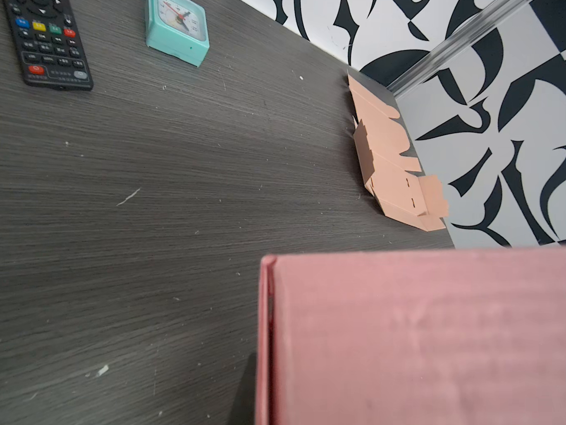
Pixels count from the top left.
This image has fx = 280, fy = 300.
Q1. Between pixel column 448, row 350 and pixel column 229, row 231, how much farther out is the latter?
A1. by 218 mm

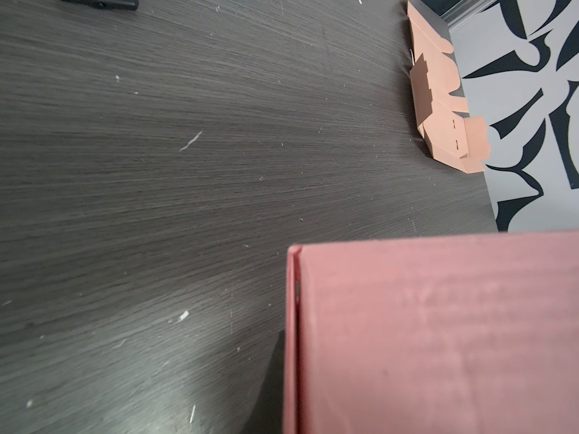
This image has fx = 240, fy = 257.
Q2. Between pixel column 253, row 187 and pixel column 532, row 193, how much farther out is the latter?
A2. by 343 mm

